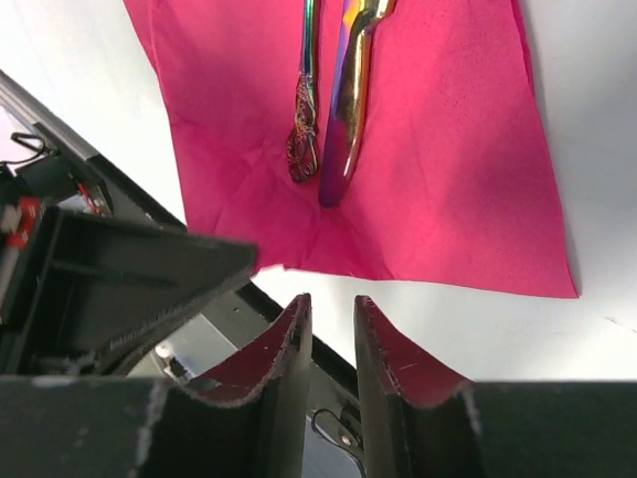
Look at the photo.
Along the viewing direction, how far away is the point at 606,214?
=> about 13cm
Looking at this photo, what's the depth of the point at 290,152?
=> about 23cm
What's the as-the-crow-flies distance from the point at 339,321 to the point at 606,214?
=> about 20cm
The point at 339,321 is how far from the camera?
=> about 30cm
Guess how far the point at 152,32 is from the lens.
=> about 26cm
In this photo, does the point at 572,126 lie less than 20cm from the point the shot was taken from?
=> yes
